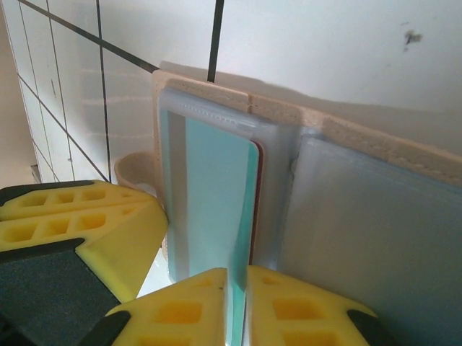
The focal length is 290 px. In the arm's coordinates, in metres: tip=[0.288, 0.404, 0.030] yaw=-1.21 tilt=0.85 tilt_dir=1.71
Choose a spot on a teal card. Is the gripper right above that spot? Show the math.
Teal card: pixel (217, 202)
Spot straight below the gripper: (245, 275)
Gap right in the picture ≈ -0.013 m
Gap up in the picture ≈ 0.023 m
Picture right, in the arm's axes = (cos(yaw), sin(yaw)) = (cos(-1.21), sin(-1.21)) = (0.353, -0.936)
Picture up, in the arm's axes = (-sin(yaw), cos(yaw)) = (0.936, 0.353)
Move = gap right * picture right + gap up * picture up = -0.013 * (0.353, -0.936) + 0.023 * (0.936, 0.353) = (0.017, 0.020) m
Target = tip + move = (0.288, 0.404) + (0.017, 0.020) = (0.305, 0.424) m
Length of the move = sqrt(0.017^2 + 0.020^2) = 0.026 m
Lined up (within 0.02 m)? 0.026 >= 0.02, so no
